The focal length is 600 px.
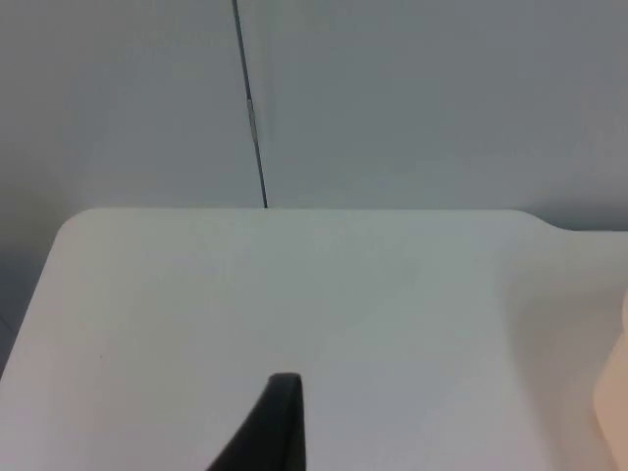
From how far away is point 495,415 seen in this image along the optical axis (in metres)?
0.50

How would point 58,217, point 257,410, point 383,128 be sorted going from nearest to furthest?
point 257,410, point 383,128, point 58,217

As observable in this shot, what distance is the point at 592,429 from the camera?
489mm

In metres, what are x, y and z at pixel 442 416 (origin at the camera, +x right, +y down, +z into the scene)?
(0.102, 0.140, 0.498)

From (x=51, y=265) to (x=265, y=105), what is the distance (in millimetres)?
274

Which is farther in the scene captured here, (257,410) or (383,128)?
(383,128)

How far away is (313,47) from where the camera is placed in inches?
19.84

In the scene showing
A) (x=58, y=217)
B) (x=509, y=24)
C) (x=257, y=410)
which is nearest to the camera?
(x=257, y=410)

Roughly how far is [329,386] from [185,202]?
26.6cm

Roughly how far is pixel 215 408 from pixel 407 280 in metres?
0.22

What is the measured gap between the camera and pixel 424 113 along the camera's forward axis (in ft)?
1.82

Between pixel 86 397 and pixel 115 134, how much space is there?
24.6 centimetres

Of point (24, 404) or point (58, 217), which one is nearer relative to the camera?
point (24, 404)

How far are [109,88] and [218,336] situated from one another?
0.797ft

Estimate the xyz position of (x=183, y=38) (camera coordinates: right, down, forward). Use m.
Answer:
(-0.110, -0.171, 0.500)

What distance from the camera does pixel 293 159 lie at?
60.3 centimetres

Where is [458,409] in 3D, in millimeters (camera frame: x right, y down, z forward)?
(117, 135, 501)

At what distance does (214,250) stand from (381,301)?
0.592 feet

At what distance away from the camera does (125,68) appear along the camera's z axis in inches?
20.68

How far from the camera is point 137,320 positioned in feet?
1.86

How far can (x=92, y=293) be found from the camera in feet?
1.93

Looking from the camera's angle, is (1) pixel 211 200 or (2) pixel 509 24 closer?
(2) pixel 509 24

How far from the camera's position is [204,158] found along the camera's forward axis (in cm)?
60.3
